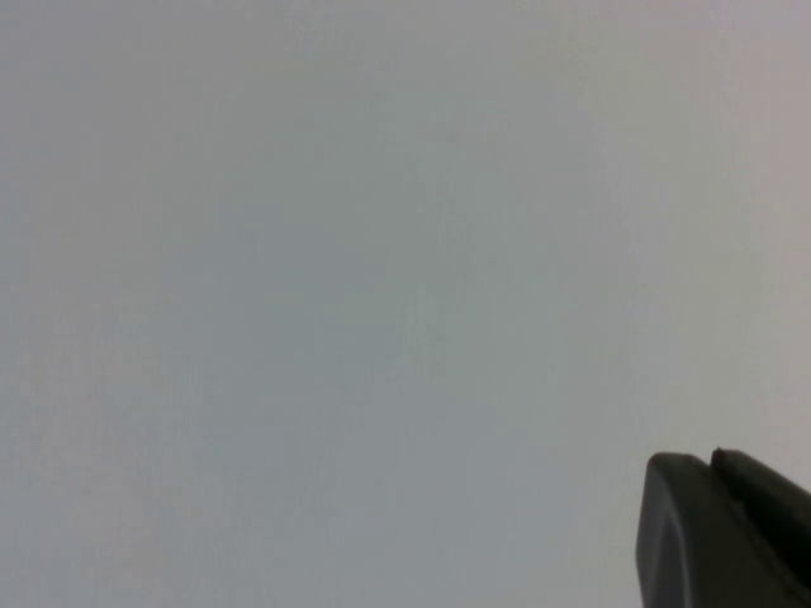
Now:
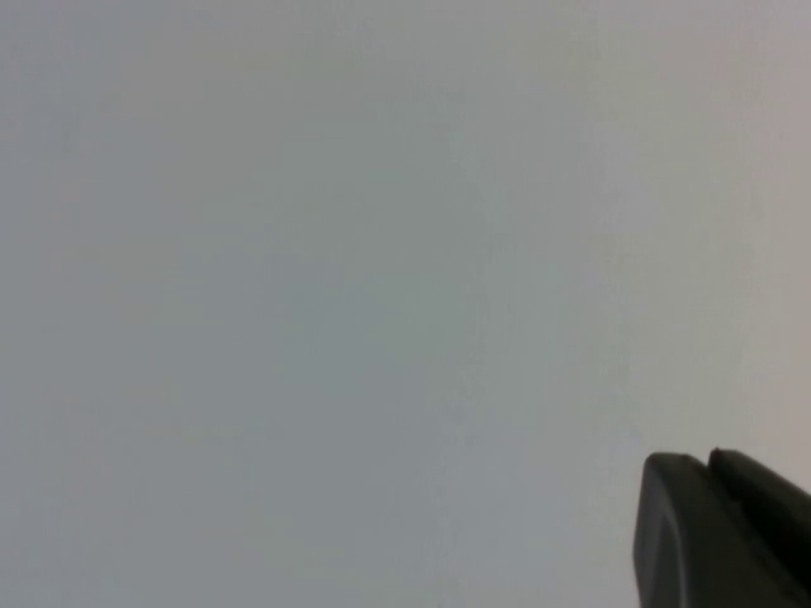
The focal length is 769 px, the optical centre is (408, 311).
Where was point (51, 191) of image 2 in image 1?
[239, 277]
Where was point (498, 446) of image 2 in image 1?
hidden
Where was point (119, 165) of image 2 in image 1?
[293, 246]
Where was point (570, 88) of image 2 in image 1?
[690, 109]
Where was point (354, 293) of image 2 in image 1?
[512, 331]
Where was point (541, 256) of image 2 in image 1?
[693, 271]
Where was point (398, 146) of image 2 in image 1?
[533, 189]
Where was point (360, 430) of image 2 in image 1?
[538, 468]
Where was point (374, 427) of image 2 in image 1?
[552, 465]
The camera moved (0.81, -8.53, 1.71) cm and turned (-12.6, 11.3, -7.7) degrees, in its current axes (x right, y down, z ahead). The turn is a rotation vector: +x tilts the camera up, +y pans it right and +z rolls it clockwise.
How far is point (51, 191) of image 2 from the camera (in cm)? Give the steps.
Match in image 1: (239, 277)
Lens distortion: small
Without the rotation = (239, 277) rotated by (12.6, -11.3, 7.7) degrees = (79, 58)
Shift in y = 58 - 191 = -133 px
Pixels from centre = 58 - 311 = -253 px
Depth = (focal length · move down - pixels from centre · move ahead) / shift = (769 · (-8.53) - (-253) · 1.71) / (-133) = (-6559.57 - (-432.63)) / (-133) = -6126.94 / (-133) = 46.1 cm
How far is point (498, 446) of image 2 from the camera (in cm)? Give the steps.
Match in image 1: hidden, so can't triangulate
Depth ≈ 52.3 cm
